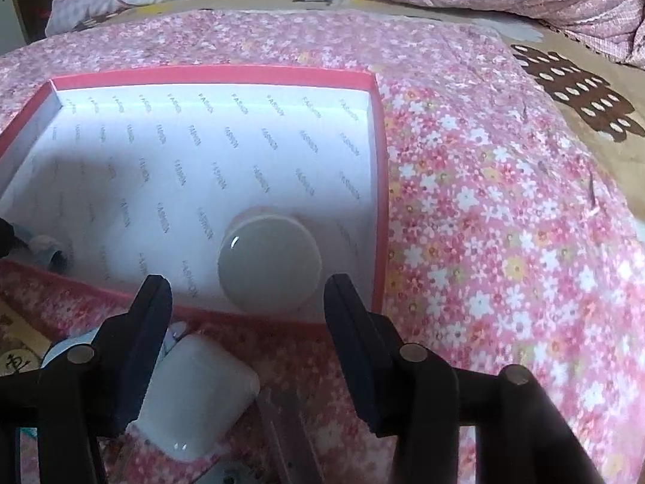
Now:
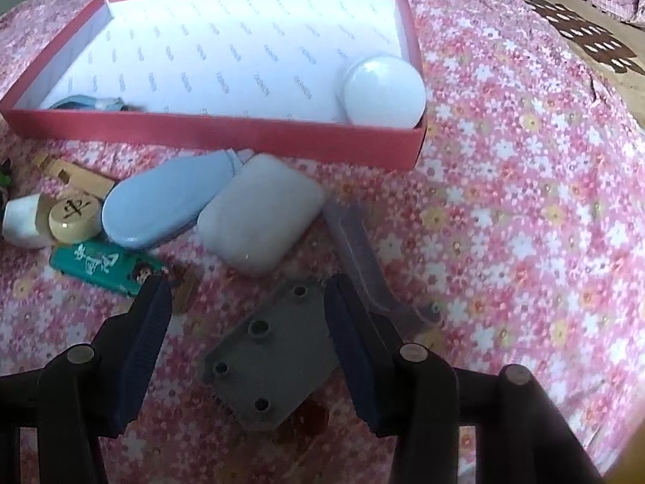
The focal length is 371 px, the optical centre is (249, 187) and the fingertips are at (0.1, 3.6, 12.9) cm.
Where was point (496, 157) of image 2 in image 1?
[468, 315]
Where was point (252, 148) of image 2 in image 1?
[186, 321]
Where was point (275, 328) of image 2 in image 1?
out of view
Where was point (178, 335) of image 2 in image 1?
out of view
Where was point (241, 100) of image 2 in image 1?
[181, 244]
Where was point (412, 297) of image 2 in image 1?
out of view
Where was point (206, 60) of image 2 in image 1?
[148, 182]
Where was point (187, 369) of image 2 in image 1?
out of view
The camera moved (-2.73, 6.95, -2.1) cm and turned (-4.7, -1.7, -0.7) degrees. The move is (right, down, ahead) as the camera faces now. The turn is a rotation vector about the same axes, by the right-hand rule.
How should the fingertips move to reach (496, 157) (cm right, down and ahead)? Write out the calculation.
In image 1: (468, 315)
Lens distortion: too large to triangulate
Estimated depth ≈ 17.4 cm
Right of the camera ≈ 13.9 cm
Down from the camera ≈ -1.7 cm
From the fingertips = (right, down, depth) - fingertips = (13.9, -1.7, 17.4) - (0.1, 3.6, 12.9) = (13.8, -5.3, 4.5) cm
Would closing now pinch that exact spot? no
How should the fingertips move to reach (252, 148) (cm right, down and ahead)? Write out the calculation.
In image 1: (186, 321)
Lens distortion: small
With the camera's turn undone = (186, 321) rotated by (4.7, 1.7, 0.7) degrees = (197, 286)
Parallax in y = 286 - 148 = 138 px
Pixels from centre = 286 - 187 = 99 px
Depth = (focal length × move down - pixels from centre × move ahead) / parallax = (371 × 6.95 - 99 × (-2.1)) / 138 = (2578.45 - (-207.9)) / 138 = 2786.35 / 138 = 20.2 cm
Right of the camera = (x - centre x) × depth / focal length = (252 - 249) × 20.2 / 371 = 0.2 cm
Down from the camera = (y - centre y) × depth / focal length = (148 - 187) × 20.2 / 371 = -2.1 cm
From the fingertips = (right, down, depth) - fingertips = (0.2, -2.1, 20.2) - (0.1, 3.6, 12.9) = (0.1, -5.7, 7.3) cm
Would closing now pinch that exact spot? no
